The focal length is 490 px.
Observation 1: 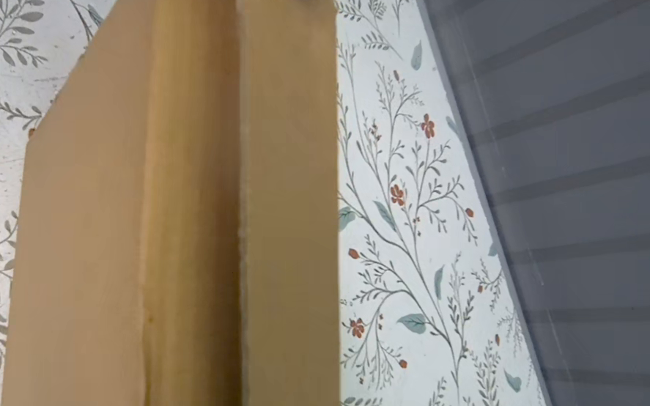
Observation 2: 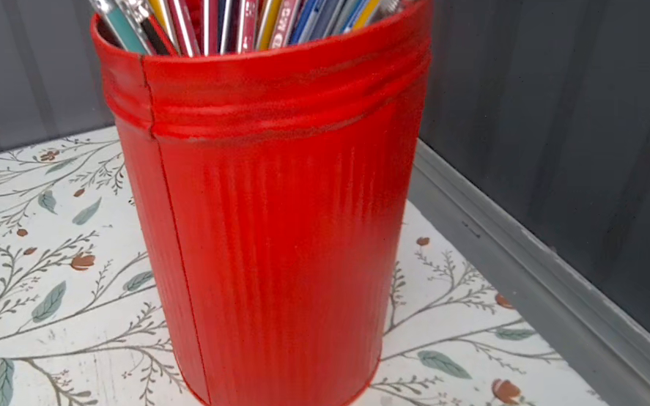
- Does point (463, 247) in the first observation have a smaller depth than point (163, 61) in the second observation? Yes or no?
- no
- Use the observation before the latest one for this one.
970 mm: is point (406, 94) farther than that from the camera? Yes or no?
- no
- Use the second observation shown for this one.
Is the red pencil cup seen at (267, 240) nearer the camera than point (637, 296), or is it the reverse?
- the red pencil cup seen at (267, 240)
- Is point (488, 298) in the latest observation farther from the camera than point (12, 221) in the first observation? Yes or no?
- yes
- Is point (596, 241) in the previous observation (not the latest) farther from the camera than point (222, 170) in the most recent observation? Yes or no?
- yes
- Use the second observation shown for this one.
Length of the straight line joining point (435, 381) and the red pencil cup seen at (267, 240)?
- around 122 mm
